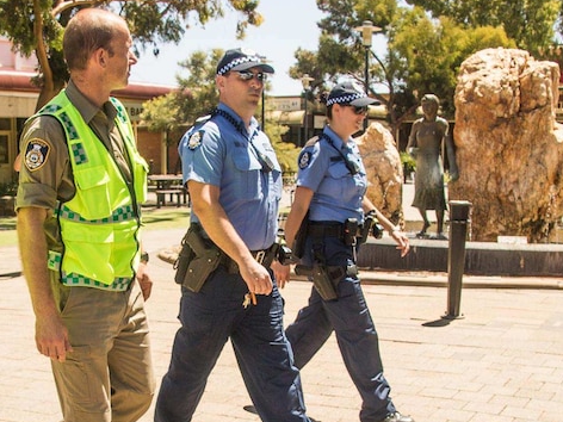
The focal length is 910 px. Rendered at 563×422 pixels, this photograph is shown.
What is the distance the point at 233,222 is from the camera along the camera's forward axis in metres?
3.97

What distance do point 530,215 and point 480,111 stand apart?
1646mm

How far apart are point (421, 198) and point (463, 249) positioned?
530cm

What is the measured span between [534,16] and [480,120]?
118 ft

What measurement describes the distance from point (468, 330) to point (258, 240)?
410 centimetres

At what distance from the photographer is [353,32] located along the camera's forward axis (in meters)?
52.2

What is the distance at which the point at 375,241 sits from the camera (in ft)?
35.8

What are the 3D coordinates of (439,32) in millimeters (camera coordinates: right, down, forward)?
(7395, -8349, 43105)

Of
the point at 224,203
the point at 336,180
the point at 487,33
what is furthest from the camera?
the point at 487,33

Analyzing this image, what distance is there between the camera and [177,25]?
920 inches

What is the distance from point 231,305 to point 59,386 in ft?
3.06

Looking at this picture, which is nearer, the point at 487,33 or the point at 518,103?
the point at 518,103

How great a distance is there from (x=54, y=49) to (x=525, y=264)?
13836 mm

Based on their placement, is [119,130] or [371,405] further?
[371,405]

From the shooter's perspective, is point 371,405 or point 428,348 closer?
point 371,405

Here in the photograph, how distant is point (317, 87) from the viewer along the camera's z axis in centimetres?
5491

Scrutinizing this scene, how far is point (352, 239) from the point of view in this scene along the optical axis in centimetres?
494

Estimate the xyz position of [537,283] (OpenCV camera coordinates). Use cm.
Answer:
(275, 78, 985)

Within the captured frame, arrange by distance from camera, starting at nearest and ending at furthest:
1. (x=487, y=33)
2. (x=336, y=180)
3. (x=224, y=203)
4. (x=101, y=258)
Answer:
1. (x=101, y=258)
2. (x=224, y=203)
3. (x=336, y=180)
4. (x=487, y=33)

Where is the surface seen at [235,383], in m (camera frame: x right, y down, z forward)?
(-0.30, 1.14, 6.00)

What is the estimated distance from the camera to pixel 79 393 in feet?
10.5

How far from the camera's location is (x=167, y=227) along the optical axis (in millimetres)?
18544

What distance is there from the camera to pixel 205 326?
3.95m
